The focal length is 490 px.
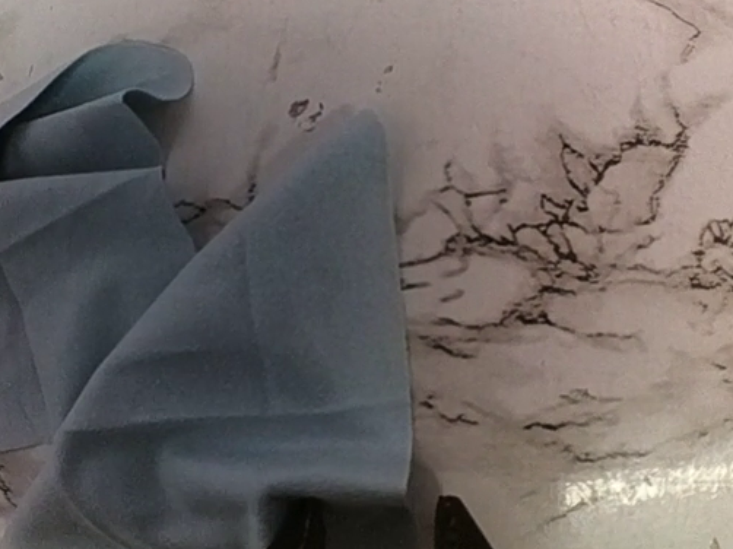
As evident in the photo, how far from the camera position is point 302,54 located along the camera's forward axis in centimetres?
10.1

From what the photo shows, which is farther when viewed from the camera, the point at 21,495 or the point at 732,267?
the point at 21,495

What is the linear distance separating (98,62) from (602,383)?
5.42 inches

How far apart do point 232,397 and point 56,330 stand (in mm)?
53

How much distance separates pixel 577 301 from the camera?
0.303 ft

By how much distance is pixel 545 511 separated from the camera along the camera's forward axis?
0.304ft

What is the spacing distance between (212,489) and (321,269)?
0.053 m

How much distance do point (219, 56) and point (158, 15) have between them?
0.081 ft

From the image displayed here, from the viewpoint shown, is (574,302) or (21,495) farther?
(21,495)

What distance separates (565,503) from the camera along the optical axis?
0.302 feet

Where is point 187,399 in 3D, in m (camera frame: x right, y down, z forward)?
(-0.037, 0.026, 0.096)

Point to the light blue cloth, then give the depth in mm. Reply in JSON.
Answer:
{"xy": [234, 370], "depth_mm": 95}

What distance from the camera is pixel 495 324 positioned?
3.73 inches

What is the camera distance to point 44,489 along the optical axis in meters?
0.095

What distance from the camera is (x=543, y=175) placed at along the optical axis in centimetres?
9.3

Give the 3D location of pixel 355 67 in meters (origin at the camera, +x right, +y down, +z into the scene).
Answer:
(-0.002, -0.044, 0.099)

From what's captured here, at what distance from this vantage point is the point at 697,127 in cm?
8.8
